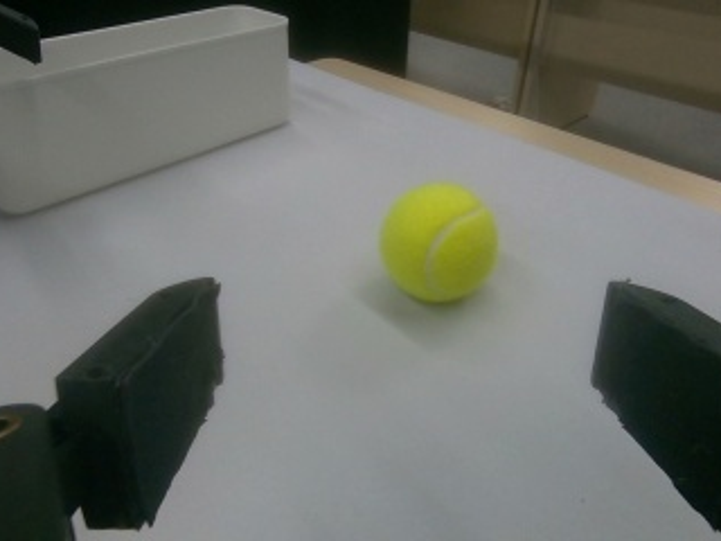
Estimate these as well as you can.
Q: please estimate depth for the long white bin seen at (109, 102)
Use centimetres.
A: 36.5
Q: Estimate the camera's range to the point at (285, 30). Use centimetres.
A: 43.8
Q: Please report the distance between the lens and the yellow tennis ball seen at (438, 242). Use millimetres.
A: 255
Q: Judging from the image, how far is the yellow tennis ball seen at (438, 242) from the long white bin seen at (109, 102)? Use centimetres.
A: 27.6
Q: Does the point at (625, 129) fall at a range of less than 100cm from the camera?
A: no
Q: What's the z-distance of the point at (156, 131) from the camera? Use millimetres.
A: 402
